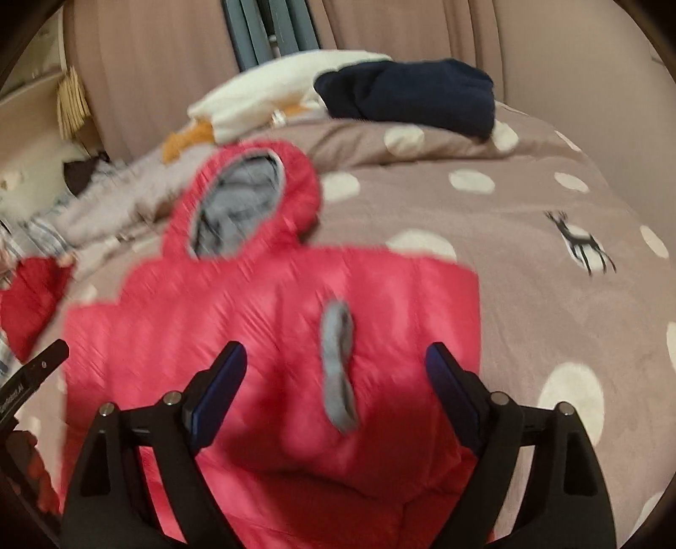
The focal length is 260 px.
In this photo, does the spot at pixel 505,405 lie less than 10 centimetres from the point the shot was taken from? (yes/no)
yes
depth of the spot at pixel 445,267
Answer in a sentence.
In this image, the depth of the spot at pixel 445,267 is roughly 16.2 centimetres.
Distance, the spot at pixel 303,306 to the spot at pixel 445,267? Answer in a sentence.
Measured in 3D, the distance from the spot at pixel 303,306 to the spot at pixel 445,267 is 9.7 centimetres.
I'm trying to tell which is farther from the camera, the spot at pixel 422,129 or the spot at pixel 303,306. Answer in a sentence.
Out of the spot at pixel 422,129 and the spot at pixel 303,306, the one further from the camera is the spot at pixel 422,129.
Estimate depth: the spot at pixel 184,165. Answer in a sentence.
The camera sees the spot at pixel 184,165 at a depth of 43.1 centimetres.
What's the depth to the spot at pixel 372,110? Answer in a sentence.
Relative to the camera, the spot at pixel 372,110 sits at a depth of 36.9 centimetres.
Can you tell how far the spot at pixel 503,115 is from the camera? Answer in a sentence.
The distance between the camera and the spot at pixel 503,115 comes out to 34.6 centimetres.
